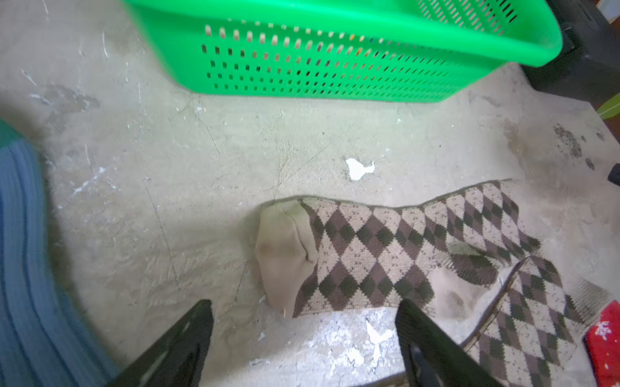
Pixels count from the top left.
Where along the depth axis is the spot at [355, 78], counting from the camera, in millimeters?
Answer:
around 183 mm
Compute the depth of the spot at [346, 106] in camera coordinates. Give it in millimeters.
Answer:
around 223 mm
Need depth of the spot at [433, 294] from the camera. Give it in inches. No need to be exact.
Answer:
around 7 in
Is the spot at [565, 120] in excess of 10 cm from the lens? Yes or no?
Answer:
yes
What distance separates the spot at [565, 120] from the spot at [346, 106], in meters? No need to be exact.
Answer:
around 0.40 m
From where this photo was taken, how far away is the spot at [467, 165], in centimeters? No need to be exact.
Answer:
around 25 cm
